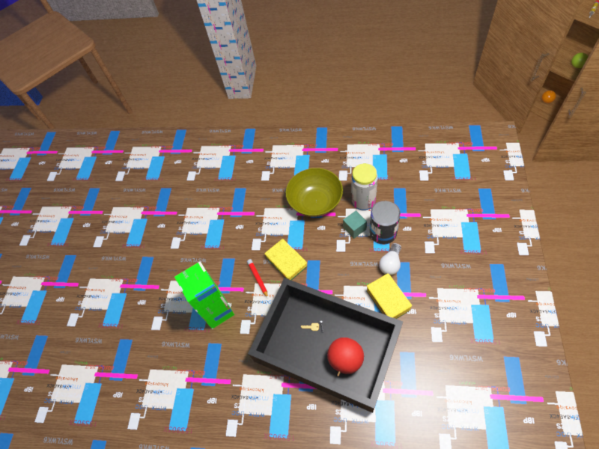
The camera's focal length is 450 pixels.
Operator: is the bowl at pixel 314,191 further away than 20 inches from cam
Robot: yes
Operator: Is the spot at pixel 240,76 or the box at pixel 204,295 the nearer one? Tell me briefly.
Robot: The box at pixel 204,295 is nearer.
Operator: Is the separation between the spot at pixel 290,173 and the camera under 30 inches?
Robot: no
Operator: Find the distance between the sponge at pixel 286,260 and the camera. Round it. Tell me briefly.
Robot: Roughly 47 inches from the viewpoint.
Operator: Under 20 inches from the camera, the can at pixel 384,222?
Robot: no
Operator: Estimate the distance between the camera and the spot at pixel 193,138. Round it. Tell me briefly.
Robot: Somewhere near 58 inches.
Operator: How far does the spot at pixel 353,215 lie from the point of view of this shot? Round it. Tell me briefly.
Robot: The spot at pixel 353,215 sits about 48 inches away.
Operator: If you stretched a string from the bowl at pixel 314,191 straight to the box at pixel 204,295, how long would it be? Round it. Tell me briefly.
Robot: Estimated: 19 inches.
